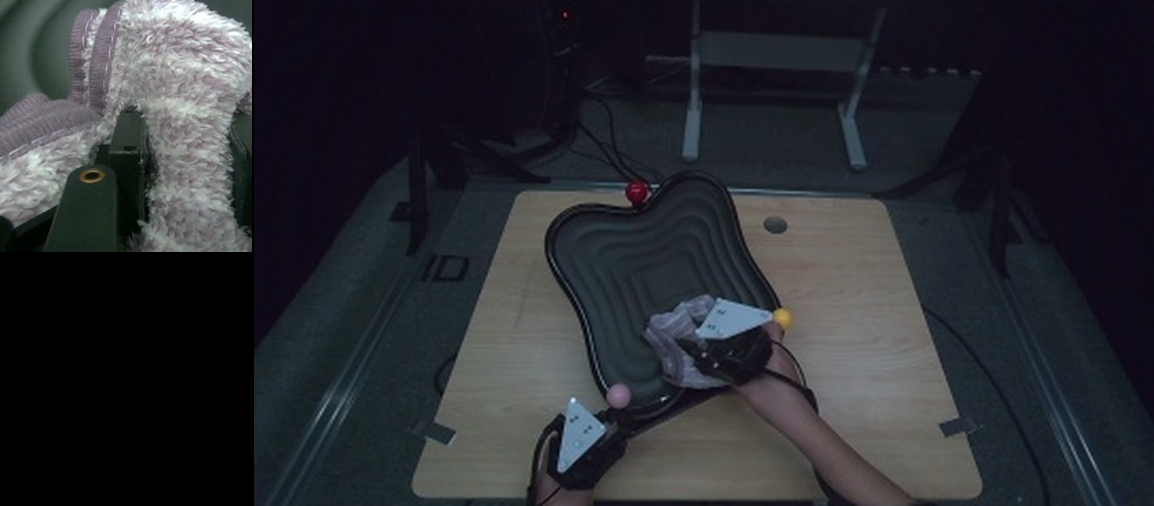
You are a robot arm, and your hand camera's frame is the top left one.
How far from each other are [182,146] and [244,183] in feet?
0.064

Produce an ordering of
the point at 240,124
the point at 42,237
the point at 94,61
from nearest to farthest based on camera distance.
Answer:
the point at 42,237
the point at 240,124
the point at 94,61

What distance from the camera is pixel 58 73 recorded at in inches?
11.68

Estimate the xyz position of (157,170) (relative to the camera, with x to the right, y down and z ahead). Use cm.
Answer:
(0.9, 1.3, 8.7)

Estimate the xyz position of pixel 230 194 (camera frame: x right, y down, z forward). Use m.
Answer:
(0.029, 0.019, 0.081)

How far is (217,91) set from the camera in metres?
0.087

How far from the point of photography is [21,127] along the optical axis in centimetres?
10.0

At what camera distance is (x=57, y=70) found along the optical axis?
298 mm

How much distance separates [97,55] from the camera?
11.7 cm

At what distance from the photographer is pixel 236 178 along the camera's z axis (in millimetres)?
79

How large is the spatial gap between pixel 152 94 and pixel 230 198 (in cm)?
3.8

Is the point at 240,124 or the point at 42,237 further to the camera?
the point at 240,124

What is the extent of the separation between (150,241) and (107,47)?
7.1 centimetres

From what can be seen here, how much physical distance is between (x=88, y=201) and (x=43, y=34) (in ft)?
0.963

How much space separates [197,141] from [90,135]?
3.9 centimetres

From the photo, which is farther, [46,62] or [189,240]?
[46,62]

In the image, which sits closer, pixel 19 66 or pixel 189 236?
pixel 189 236

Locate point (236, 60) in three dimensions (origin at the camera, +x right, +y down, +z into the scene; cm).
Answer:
(3.4, -2.0, 8.9)

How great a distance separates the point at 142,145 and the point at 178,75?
26 mm

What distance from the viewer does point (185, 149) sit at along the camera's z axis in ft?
0.278

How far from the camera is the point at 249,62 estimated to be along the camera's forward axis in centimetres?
9.1

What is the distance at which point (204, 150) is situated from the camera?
84 millimetres

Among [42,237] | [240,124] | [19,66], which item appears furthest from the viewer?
[19,66]
